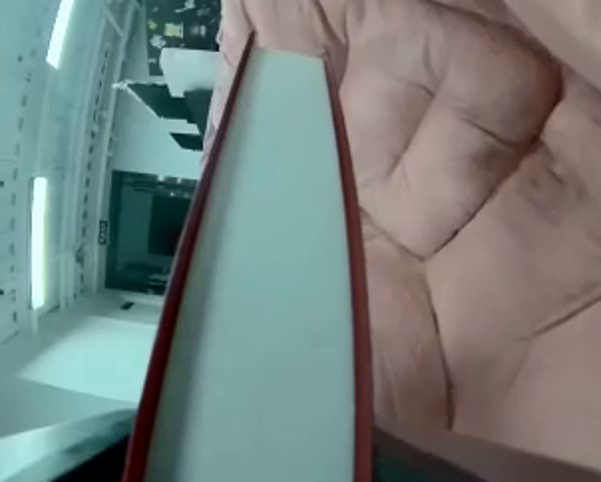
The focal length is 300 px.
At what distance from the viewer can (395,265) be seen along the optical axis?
48.0 centimetres

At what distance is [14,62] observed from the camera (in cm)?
164.1

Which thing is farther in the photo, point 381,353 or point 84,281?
point 84,281

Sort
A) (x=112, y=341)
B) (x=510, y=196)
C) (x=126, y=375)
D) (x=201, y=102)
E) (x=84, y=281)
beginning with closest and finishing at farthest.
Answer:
(x=510, y=196), (x=201, y=102), (x=126, y=375), (x=112, y=341), (x=84, y=281)

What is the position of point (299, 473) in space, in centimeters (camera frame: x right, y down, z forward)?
(0.2, 5.7, 6.2)

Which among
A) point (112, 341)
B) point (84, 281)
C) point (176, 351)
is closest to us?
point (176, 351)

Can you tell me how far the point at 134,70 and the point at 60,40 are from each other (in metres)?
1.71

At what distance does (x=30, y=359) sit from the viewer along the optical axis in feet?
5.93

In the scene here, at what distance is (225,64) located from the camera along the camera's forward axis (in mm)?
464

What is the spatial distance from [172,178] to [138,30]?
7.209 ft

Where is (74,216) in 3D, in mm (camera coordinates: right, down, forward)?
(-2675, -344, 2969)

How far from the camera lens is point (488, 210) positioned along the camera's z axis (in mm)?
395

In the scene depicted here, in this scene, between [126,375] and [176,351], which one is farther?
[126,375]

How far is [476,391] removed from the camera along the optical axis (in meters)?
0.33

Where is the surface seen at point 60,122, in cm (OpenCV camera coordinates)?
(-244.3, -131.0, 243.7)

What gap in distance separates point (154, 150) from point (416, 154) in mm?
3919

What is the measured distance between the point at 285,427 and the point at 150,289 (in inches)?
168.87

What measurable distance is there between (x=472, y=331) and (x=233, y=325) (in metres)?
0.39

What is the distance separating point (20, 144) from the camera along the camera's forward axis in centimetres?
195.7

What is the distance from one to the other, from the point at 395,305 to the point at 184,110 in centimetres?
141.2

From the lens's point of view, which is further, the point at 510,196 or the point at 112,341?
the point at 112,341

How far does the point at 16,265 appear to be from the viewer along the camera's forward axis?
207.8 cm

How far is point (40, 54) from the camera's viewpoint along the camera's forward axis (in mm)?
1914
